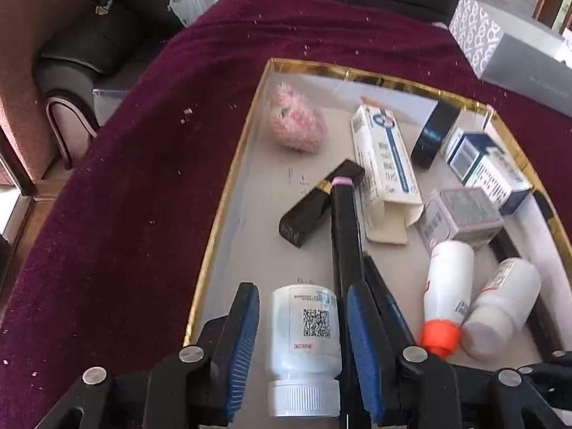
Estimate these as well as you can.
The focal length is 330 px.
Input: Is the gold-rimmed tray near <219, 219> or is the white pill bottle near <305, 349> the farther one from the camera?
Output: The gold-rimmed tray
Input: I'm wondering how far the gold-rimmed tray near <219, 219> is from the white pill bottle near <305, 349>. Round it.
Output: 7 cm
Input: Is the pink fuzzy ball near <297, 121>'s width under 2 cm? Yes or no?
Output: No
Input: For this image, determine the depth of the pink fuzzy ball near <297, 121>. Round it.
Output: 21 cm
